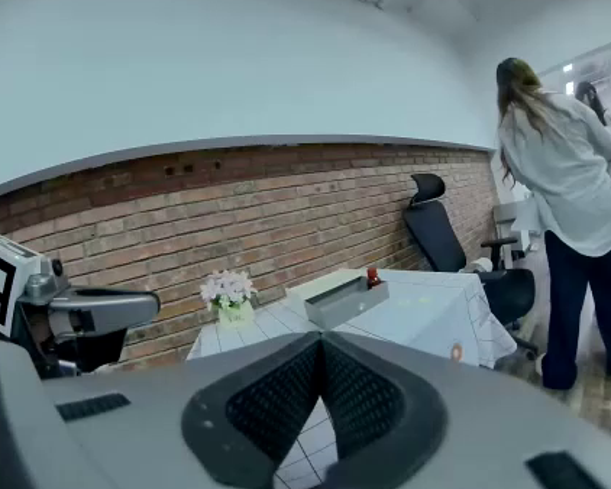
The spot at pixel (x=403, y=97) vs the spot at pixel (x=482, y=184): is the first one farther from the camera?
(a) Yes (b) No
(b) No
Can you tell how far the spot at pixel (x=287, y=401) is from the camera?
(a) 15 centimetres (b) 8 centimetres
(b) 8 centimetres
The spot at pixel (x=177, y=355) and the spot at pixel (x=343, y=200): distance?
(a) 27 centimetres (b) 53 centimetres (c) 13 centimetres (d) 105 centimetres
(d) 105 centimetres
I'd like the distance from the camera to the spot at pixel (x=343, y=200).
(a) 851 centimetres (b) 113 centimetres (c) 434 centimetres (d) 222 centimetres
(b) 113 centimetres
Compute the depth of the spot at pixel (x=455, y=52) in camera coordinates.
(a) 364 centimetres (b) 186 centimetres
(b) 186 centimetres
What distance separates the spot at pixel (x=177, y=355) from the camera?
(a) 77 centimetres (b) 169 centimetres (c) 35 centimetres
(a) 77 centimetres
